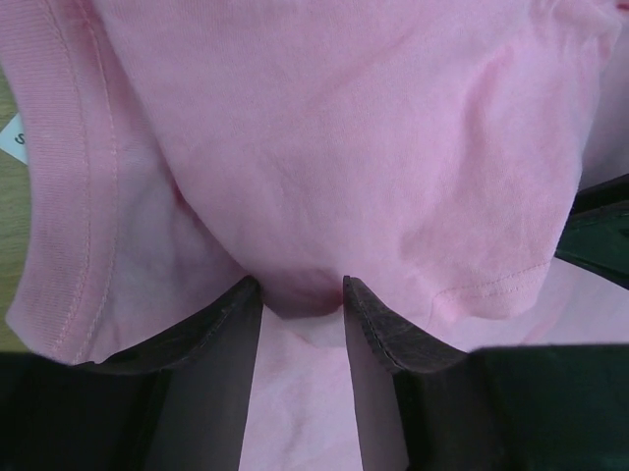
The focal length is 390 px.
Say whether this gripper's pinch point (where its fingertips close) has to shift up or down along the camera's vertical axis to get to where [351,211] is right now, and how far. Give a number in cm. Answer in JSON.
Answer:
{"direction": "up", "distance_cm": 2.8}

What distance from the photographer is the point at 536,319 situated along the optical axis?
0.251 meters

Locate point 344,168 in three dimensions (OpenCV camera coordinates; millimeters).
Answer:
(10, -27, 143)

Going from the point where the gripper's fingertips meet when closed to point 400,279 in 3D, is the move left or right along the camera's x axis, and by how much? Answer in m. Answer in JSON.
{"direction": "right", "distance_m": 0.044}

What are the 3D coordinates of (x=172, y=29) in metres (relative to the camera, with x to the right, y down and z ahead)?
(-0.040, -0.059, 0.105)

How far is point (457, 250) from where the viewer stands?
17.4 cm

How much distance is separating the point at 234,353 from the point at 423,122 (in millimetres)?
109

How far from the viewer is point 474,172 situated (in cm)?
16.3

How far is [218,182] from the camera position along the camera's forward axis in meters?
0.128

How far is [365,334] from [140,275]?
8.6 centimetres

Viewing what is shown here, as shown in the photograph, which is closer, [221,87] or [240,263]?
[221,87]

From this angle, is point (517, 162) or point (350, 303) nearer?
point (350, 303)

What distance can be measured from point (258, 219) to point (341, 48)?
64mm

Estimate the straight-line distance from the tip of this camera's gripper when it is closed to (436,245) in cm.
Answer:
6.6

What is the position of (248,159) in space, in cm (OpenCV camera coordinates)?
(-2.3, -2.7, 12.8)

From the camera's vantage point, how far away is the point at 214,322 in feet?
0.314

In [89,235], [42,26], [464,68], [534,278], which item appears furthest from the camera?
[534,278]

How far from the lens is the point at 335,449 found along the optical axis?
0.220 meters

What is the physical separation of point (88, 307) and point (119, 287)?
12 millimetres

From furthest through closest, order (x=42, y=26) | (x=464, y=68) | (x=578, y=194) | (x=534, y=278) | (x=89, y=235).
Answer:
(x=578, y=194), (x=534, y=278), (x=464, y=68), (x=89, y=235), (x=42, y=26)

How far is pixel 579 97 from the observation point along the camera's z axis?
0.538 ft

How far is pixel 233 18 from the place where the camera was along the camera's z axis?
0.110 meters

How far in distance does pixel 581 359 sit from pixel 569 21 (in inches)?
6.79

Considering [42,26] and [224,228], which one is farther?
[224,228]

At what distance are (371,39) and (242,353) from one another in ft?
0.356

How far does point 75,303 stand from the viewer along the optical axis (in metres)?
0.128

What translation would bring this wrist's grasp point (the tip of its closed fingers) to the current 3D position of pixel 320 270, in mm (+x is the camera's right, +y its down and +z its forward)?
(7, -4, 6)
